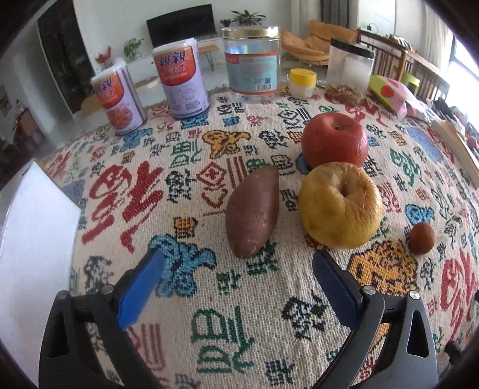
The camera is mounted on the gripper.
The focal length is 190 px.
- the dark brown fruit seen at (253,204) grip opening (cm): 4
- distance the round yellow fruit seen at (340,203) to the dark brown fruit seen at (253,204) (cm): 6
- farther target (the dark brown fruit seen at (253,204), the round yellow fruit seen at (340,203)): dark brown fruit
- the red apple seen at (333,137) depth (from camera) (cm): 13
